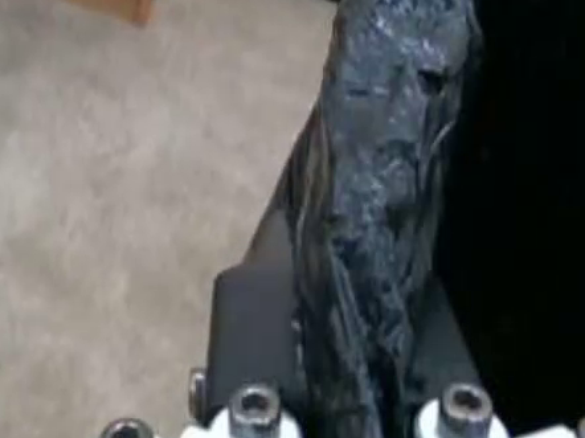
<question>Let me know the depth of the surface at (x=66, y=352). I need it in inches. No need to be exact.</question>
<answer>24 in.</answer>
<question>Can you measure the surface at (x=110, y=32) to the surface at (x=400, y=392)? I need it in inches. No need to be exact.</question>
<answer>40 in.</answer>
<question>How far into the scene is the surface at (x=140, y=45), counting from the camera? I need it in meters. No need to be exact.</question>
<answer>1.02 m.</answer>
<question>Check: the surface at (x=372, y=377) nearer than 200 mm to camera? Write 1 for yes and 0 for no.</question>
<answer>1</answer>
